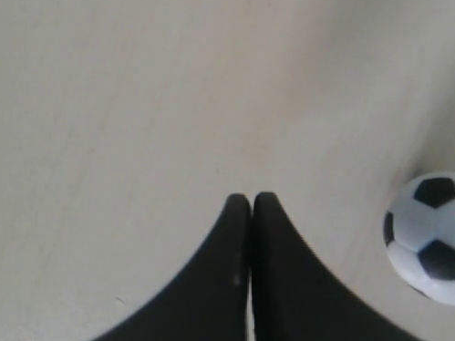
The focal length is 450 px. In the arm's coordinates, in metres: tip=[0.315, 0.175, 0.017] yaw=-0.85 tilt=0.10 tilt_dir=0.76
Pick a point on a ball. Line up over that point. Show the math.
Ball: pixel (450, 229)
Spot straight below the gripper: (253, 188)
Offset right in the image: about 0.046 m
Offset up in the image: about 0.007 m (measured parallel to the ground, though from here the point appears below the landing spot)
Image right, in the arm's axes = (cos(yaw), sin(yaw)) = (cos(-0.85), sin(-0.85)) = (0.660, -0.751)
Image up, in the arm's axes = (-sin(yaw), cos(yaw)) = (0.751, 0.660)
Move = offset right * image right + offset up * image up = 0.046 * (0.660, -0.751) + 0.007 * (0.751, 0.660) = (0.036, -0.030) m
Target = tip + move = (0.315, 0.175) + (0.036, -0.030) = (0.351, 0.145) m
Length of the move = sqrt(0.036^2 + (-0.030)^2) = 0.047 m
Lined up to begin with (within 0.02 m)? 0.047 >= 0.02, so no
